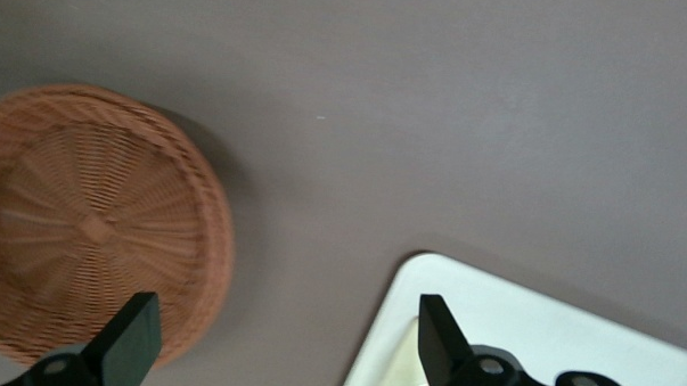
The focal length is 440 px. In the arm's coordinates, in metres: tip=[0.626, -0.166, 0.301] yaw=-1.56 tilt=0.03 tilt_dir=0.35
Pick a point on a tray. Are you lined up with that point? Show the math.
Tray: pixel (550, 334)
Where the gripper would land: (314, 168)
Error right in the picture ≈ 0.258 m
Error up in the picture ≈ -0.192 m
Picture right, in the arm's axes = (cos(yaw), sin(yaw)) = (cos(-1.56), sin(-1.56)) = (0.011, -1.000)
Picture up, in the arm's axes = (-sin(yaw), cos(yaw)) = (1.000, 0.011)
Move = error right · picture right + error up · picture up = 0.258 · (0.011, -1.000) + (-0.192) · (1.000, 0.011) = (-0.189, -0.260) m
New position = tip + move = (0.626, -0.166) + (-0.189, -0.260) = (0.437, -0.426) m
Distance to move = √((-0.189)² + (-0.260)²) = 0.321 m
Lined up (within 0.02 m)? 0.321 ≥ 0.02, so no
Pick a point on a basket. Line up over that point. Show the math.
Basket: pixel (84, 219)
Where the gripper would land: (314, 168)
Error right in the picture ≈ -0.238 m
Error up in the picture ≈ -0.048 m
Picture right, in the arm's axes = (cos(yaw), sin(yaw)) = (cos(-1.56), sin(-1.56)) = (0.011, -1.000)
Picture up, in the arm's axes = (-sin(yaw), cos(yaw)) = (1.000, 0.011)
Move = error right · picture right + error up · picture up = -0.238 · (0.011, -1.000) + (-0.048) · (1.000, 0.011) = (-0.051, 0.237) m
New position = tip + move = (0.626, -0.166) + (-0.051, 0.237) = (0.575, 0.071) m
Distance to move = √((-0.051)² + 0.237²) = 0.242 m
Lined up already (within 0.02 m)? 0.242 ≥ 0.02, so no
